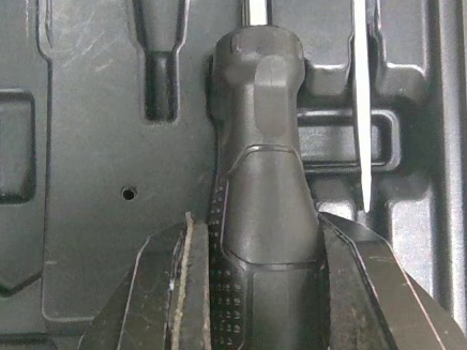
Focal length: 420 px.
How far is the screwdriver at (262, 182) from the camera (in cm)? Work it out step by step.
Physical span ≈ 1.8 cm
Edges: (215, 184), (306, 182)
Apparent span = √((306 − 215)² + (184 − 182)²) = 91 px
Depth = focal length × physical span ÷ apparent span = 420 × 1.8 ÷ 91 = 8.3 cm
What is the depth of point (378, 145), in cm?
11.7
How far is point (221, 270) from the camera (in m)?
0.08
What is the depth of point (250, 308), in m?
0.08
